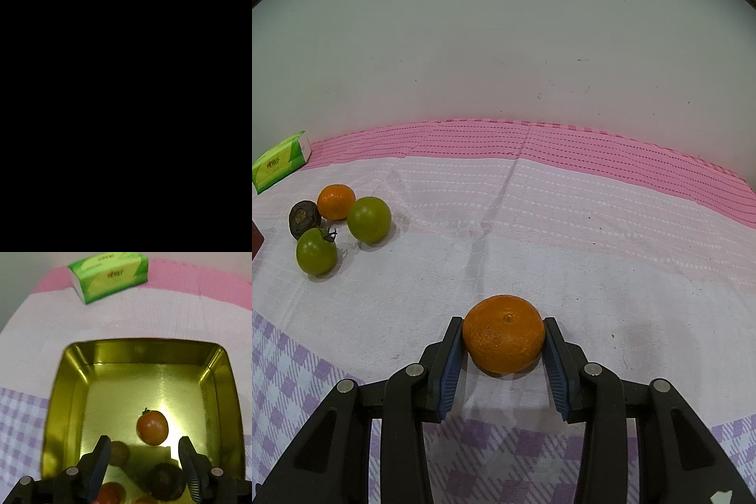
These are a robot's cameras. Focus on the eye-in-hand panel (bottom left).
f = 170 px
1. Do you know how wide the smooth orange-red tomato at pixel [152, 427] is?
3.3 centimeters
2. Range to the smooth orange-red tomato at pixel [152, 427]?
14.7 centimeters
